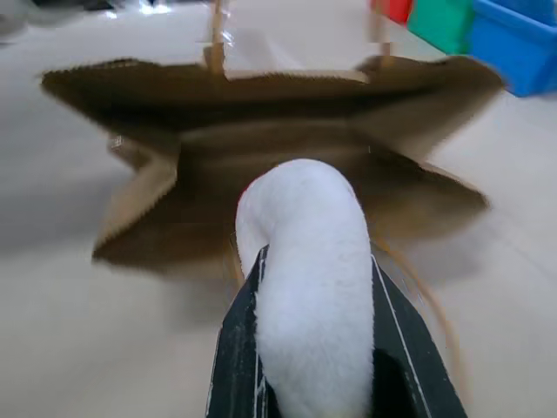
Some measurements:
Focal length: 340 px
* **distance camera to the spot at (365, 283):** 6 cm
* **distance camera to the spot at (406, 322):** 6 cm
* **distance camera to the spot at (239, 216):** 11 cm
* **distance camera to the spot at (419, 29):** 49 cm
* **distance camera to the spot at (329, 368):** 5 cm
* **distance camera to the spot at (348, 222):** 7 cm
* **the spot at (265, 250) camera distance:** 8 cm
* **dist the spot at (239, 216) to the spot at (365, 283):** 6 cm
